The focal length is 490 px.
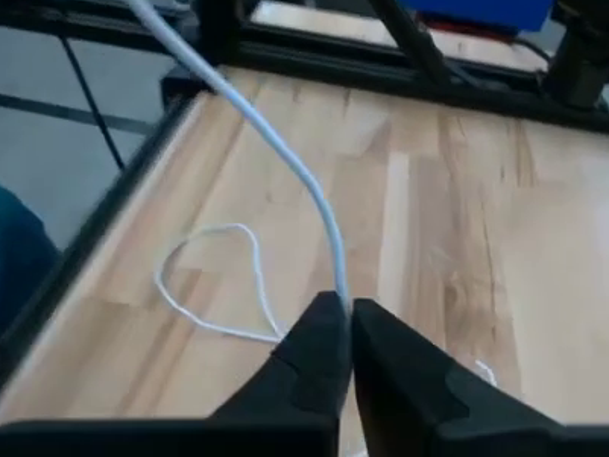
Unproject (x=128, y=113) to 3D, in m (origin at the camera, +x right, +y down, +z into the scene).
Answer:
(-0.619, -0.405, 1.719)

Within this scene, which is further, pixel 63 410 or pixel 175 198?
pixel 175 198

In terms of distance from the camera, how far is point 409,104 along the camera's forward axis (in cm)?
48.9

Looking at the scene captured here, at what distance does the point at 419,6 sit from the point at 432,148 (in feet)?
5.010

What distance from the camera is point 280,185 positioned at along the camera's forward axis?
382 mm

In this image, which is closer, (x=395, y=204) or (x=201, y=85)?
(x=395, y=204)

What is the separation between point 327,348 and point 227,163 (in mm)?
331

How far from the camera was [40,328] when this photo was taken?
0.275m

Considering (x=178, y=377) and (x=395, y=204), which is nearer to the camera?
(x=178, y=377)

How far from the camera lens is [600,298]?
33.4 cm

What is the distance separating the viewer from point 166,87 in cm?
47.5

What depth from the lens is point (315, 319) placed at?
90mm

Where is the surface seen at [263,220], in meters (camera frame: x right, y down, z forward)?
(-0.030, -0.005, 0.354)

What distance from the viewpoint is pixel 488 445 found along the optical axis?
4.6 cm

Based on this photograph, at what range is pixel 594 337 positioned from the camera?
12.20 inches

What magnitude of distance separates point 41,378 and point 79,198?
1.279 meters

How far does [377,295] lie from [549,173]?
22.3cm
